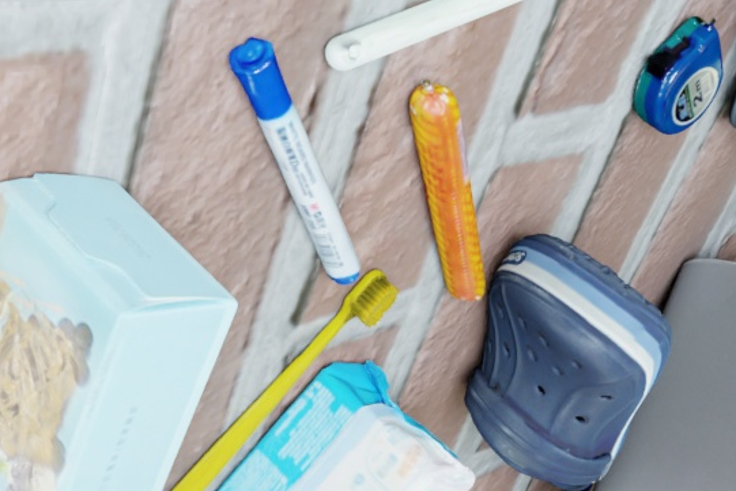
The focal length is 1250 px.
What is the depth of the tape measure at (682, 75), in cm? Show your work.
Edges: (713, 22), (652, 127)
Actual size across the line of sight: about 6.5 cm
Size in pixels = sqrt((713 - 652)^2 + (127 - 22)^2) = 121 px
Depth = focal length * actual size / size in pixels = 1250 * 6.5 / 121 = 67.1 cm
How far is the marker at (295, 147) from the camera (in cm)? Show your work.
Edges: (245, 41), (345, 285)
Actual size across the line of sight: about 10.6 cm
Size in pixels = sqrt((345 - 245)^2 + (285 - 41)^2) = 264 px
Depth = focal length * actual size / size in pixels = 1250 * 10.6 / 264 = 50.2 cm
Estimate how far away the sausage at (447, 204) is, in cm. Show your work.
Edges: (427, 82), (474, 301)
Actual size across the line of sight: about 10.5 cm
Size in pixels = sqrt((474 - 427)^2 + (301 - 82)^2) = 224 px
Depth = focal length * actual size / size in pixels = 1250 * 10.5 / 224 = 58.6 cm
